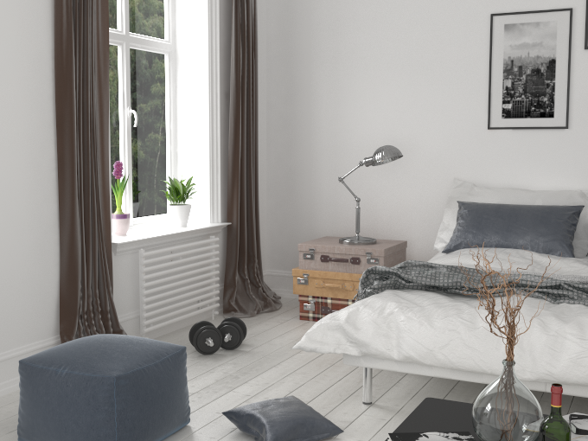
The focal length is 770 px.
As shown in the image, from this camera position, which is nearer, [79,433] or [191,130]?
[79,433]

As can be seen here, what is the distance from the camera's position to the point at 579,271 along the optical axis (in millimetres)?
4436

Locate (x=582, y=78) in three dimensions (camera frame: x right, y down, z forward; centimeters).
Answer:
(196, -97, 522)

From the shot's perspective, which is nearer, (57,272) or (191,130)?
(57,272)

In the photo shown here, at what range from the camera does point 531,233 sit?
189 inches

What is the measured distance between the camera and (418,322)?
347cm

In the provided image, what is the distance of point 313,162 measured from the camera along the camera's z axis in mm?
6136

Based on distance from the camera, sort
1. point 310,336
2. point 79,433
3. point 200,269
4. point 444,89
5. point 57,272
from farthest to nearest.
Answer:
point 444,89 > point 200,269 > point 57,272 > point 310,336 > point 79,433

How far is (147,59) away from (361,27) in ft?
5.42

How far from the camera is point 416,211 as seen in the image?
19.0 ft

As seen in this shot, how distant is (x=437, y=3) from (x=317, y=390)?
3.11 meters

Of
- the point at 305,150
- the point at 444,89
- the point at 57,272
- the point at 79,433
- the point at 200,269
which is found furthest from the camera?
the point at 305,150

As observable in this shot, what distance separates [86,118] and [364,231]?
2.53 metres

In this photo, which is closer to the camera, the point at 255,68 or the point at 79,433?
the point at 79,433

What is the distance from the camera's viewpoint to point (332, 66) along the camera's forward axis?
236 inches

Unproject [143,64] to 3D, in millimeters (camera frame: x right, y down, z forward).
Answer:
(-1055, -1091, 5351)

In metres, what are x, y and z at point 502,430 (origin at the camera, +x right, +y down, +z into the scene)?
(0.61, 0.62, 2.26)

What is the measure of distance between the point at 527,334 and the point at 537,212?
183 cm

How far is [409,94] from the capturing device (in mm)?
5747

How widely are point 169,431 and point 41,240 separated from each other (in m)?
1.40

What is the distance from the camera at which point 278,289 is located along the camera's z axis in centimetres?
636

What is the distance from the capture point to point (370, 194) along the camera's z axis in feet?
19.5

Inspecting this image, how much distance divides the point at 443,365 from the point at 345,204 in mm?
2790
